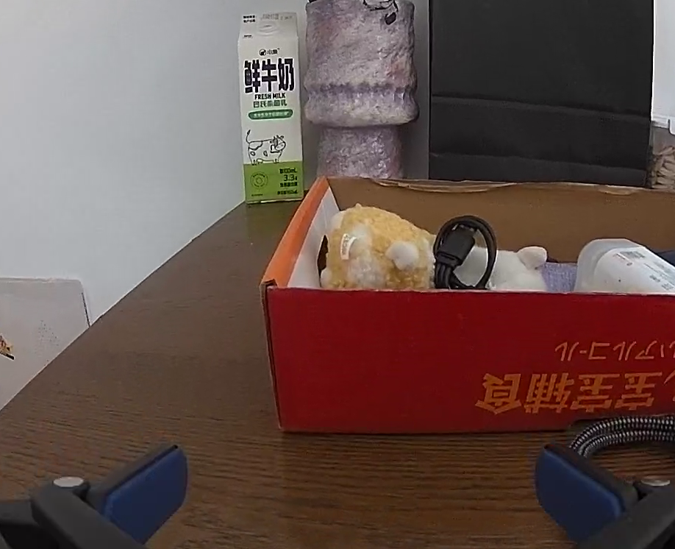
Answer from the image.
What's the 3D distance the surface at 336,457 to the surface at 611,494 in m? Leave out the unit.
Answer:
0.149
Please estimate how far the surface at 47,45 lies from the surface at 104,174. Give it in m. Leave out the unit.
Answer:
0.246
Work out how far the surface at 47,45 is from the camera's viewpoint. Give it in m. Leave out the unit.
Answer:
0.748
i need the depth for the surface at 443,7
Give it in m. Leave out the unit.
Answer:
0.553
